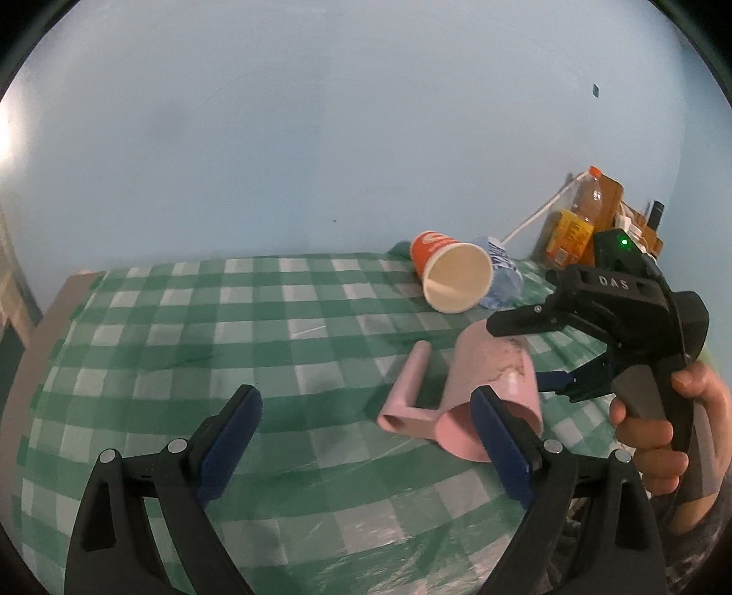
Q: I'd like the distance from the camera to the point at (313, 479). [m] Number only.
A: 0.150
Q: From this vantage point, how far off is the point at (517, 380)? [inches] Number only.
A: 6.0
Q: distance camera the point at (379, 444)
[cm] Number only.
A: 18.0
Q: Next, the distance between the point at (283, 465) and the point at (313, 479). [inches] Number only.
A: 0.8
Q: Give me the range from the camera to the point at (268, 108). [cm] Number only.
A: 24.4
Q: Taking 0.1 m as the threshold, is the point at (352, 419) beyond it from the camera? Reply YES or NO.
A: YES
